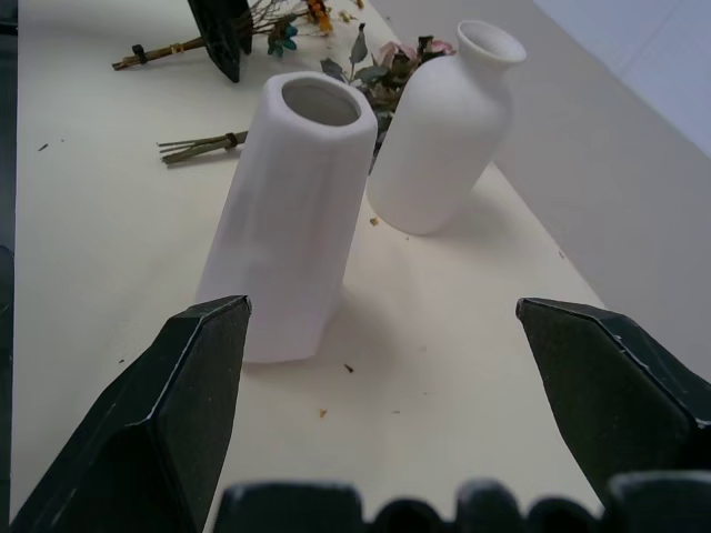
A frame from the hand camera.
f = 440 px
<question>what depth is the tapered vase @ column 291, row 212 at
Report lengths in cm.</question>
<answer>Approximately 16.7cm.</answer>
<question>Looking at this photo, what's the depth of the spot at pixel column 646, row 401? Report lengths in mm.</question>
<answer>Approximately 63mm.</answer>
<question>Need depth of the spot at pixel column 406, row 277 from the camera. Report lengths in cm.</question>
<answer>Approximately 31.9cm.</answer>
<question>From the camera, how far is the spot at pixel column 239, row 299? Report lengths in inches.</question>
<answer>Approximately 3.8in.</answer>
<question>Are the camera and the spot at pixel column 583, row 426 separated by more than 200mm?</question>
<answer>No.</answer>
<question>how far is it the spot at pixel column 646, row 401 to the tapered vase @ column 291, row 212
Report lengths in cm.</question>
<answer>Approximately 12.9cm.</answer>
